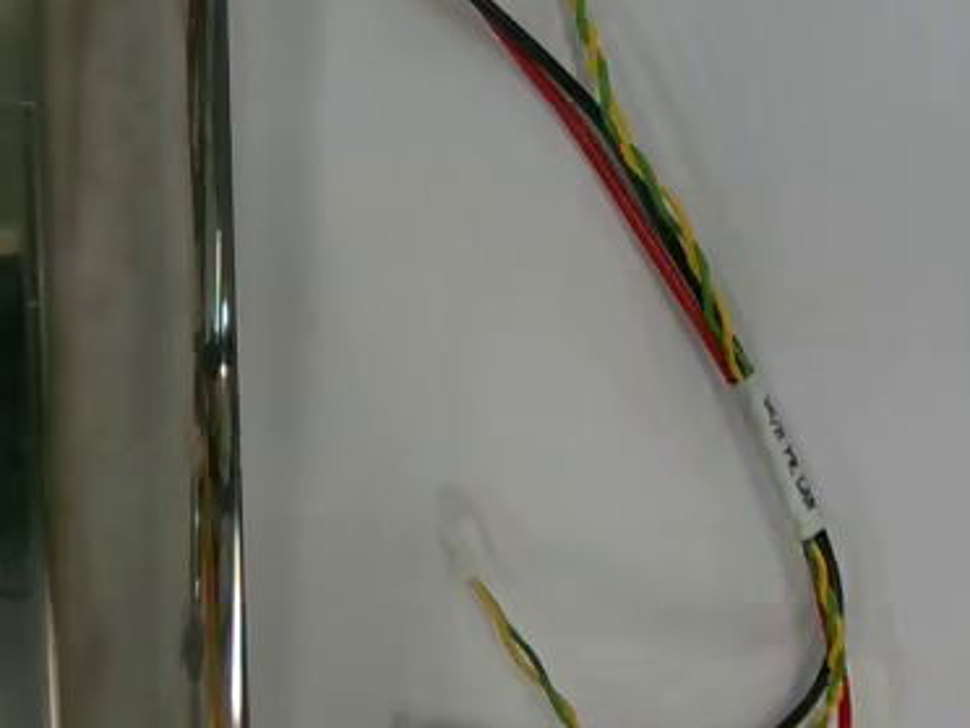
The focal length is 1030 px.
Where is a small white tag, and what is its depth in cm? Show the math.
Pixel: (773, 431)
Edge pixels: (748, 380), (815, 532)
Size in pixels = √((815 - 748)² + (532 - 380)²) = 166 px
Real size ≈ 2.4 cm
Depth = focal length · real size / size in pixels = 1030 · 2.4 / 166 = 14.9 cm
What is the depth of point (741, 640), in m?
0.156
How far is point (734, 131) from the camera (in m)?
0.134
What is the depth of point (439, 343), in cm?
14.3
